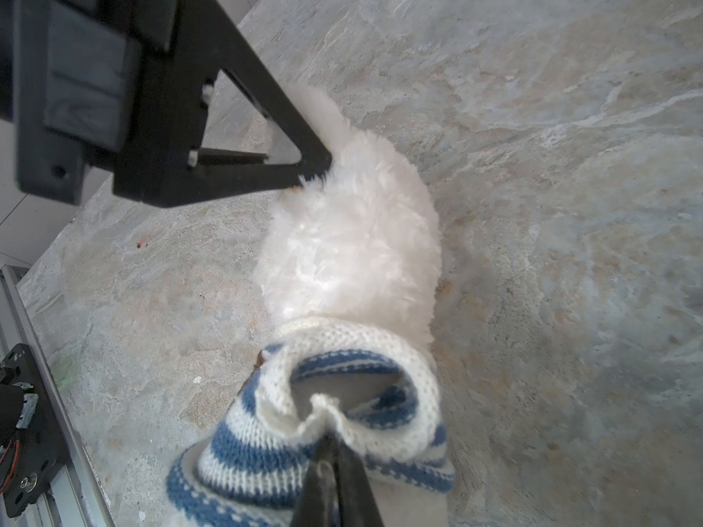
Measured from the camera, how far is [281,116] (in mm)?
125

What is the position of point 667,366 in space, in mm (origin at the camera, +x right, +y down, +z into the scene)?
(185, 57, 187)

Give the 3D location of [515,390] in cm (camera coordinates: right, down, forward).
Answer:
(10.8, 7.9, 20.1)

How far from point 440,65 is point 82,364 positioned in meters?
0.527

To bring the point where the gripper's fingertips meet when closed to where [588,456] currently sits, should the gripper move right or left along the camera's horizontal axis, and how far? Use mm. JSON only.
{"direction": "right", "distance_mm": 146}

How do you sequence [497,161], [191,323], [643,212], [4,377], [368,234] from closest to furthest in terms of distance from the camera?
[368,234], [643,212], [497,161], [191,323], [4,377]

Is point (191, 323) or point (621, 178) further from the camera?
point (191, 323)

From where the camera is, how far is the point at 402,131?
0.329m

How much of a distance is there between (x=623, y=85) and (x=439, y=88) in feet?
0.494

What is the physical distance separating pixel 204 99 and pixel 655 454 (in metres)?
0.275

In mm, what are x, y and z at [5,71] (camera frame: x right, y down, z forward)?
(-95, -50, 78)

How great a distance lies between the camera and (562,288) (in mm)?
220

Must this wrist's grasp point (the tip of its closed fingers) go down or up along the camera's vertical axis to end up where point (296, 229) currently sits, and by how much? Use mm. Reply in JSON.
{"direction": "up", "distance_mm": 72}

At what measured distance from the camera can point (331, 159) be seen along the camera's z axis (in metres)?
0.152

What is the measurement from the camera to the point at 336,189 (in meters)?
0.149

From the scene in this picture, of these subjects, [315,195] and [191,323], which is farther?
[191,323]

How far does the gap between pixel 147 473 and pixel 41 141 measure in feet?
0.950

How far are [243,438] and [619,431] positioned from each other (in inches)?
8.43

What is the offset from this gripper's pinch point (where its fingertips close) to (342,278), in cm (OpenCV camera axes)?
(0.4, -5.0, 4.0)

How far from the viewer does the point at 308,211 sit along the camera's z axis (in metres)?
0.146

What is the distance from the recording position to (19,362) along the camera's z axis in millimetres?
340

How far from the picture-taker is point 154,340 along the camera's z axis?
0.306 meters

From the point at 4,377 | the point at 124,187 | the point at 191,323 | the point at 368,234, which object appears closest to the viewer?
the point at 124,187

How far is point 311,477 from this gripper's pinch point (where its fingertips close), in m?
0.020

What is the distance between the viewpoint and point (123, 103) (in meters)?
0.084

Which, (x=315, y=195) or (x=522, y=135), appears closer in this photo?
(x=315, y=195)

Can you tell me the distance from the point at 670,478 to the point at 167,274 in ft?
1.457
